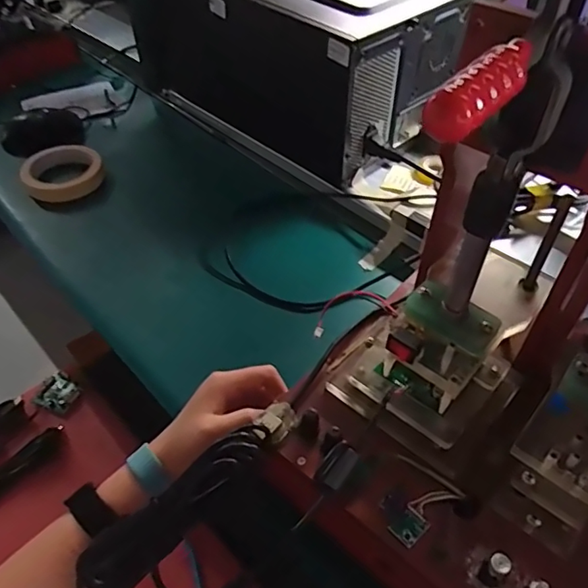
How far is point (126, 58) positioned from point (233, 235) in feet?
1.525

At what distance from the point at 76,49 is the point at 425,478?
2.959 ft

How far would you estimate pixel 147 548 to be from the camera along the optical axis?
1.155ft

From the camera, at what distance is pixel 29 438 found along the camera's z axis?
682mm

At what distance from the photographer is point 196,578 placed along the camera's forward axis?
1.822ft

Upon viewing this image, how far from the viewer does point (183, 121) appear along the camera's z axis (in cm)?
83.7

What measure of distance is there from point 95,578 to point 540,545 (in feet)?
0.944

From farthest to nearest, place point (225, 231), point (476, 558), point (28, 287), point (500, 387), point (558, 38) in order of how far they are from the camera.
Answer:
point (28, 287) > point (225, 231) > point (500, 387) > point (476, 558) > point (558, 38)

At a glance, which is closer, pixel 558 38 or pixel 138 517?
pixel 558 38

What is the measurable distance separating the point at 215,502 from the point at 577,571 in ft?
0.757

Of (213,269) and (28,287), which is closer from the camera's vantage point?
(213,269)

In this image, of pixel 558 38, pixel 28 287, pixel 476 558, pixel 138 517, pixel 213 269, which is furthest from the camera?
pixel 28 287

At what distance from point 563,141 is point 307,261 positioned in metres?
0.357

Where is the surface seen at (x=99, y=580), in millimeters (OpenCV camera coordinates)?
(-128, 189, 346)

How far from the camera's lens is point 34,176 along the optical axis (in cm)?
67.9

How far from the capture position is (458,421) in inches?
14.24

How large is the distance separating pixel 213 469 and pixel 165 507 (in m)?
0.041

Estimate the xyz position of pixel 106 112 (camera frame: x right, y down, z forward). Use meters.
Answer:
(-0.283, -0.274, 0.816)

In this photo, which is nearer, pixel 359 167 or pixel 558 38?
pixel 558 38

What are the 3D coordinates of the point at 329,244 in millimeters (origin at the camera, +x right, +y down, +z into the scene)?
(43, -58, 626)

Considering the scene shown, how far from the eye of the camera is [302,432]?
377mm

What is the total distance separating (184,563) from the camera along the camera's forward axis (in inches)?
21.31

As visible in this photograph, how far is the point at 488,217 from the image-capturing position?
29.2cm
